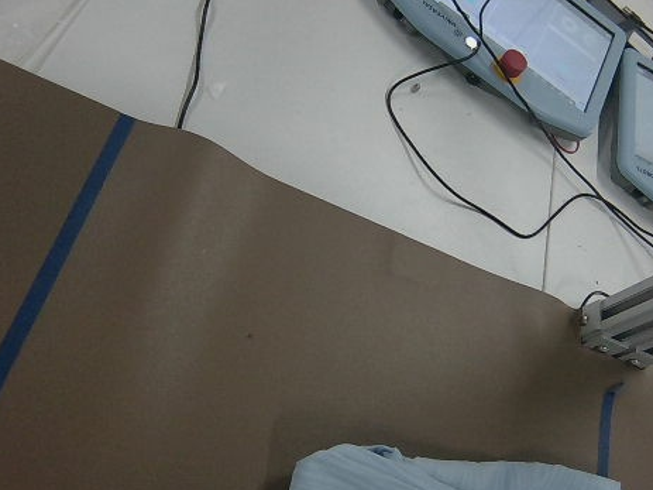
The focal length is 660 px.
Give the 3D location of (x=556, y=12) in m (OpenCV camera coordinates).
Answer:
(0.282, -0.286, 0.801)

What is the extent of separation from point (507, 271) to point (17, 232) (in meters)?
0.441

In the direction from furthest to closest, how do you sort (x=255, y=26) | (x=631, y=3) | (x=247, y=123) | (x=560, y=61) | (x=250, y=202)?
(x=631, y=3), (x=560, y=61), (x=255, y=26), (x=247, y=123), (x=250, y=202)

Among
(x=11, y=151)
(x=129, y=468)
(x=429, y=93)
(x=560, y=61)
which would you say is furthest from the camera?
(x=560, y=61)

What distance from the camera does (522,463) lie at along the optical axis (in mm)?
433

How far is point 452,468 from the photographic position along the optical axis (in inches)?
15.86

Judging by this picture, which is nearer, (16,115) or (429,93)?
(16,115)

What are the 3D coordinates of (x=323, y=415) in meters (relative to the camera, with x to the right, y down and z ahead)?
(-0.002, 0.106, 0.405)

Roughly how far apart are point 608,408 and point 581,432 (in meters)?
0.036

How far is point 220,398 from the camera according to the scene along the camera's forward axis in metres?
0.386

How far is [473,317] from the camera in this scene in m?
0.476

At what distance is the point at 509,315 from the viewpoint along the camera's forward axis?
48.9 cm

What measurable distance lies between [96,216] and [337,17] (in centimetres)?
40.1

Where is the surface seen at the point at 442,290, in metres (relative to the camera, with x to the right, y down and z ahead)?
(0.085, 0.033, 0.476)

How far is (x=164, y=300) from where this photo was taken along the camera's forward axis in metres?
0.399

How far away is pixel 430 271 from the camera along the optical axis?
479 millimetres

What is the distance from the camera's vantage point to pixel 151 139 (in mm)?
440

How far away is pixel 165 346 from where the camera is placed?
38.7 cm

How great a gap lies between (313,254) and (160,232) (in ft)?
0.332

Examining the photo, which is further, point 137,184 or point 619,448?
point 619,448

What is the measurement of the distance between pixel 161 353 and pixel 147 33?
13.38 inches

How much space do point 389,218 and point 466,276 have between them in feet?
0.479

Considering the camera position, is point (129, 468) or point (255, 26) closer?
point (129, 468)
